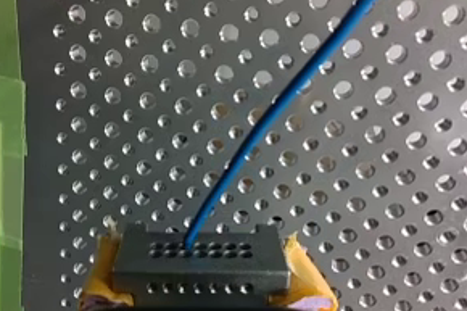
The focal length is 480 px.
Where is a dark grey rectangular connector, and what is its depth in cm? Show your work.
Position in the image: (231, 273)
Edges: (115, 265), (287, 267)
Size in the image = √((287 - 115)² + (267 - 265)²) = 172 px
Physical size ≈ 4.1 cm
Depth = focal length · physical size / size in the image = 480 · 4.1 / 172 = 11.4 cm
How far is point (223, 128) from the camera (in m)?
0.262
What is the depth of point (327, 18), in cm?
23.0
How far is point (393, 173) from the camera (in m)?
0.254
